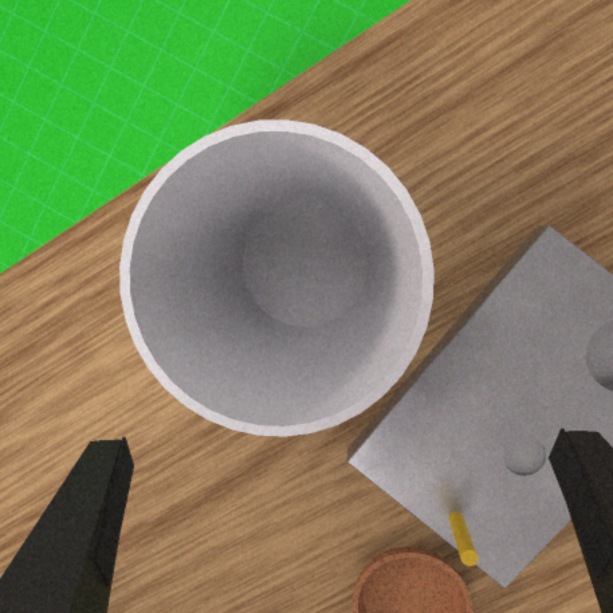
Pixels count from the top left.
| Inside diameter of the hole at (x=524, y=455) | 0.7 inches |
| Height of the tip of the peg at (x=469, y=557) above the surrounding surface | 1.3 inches |
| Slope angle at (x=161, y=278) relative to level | 83° |
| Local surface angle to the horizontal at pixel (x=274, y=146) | 83° |
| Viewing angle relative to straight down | 8° |
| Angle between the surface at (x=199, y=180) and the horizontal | 83° |
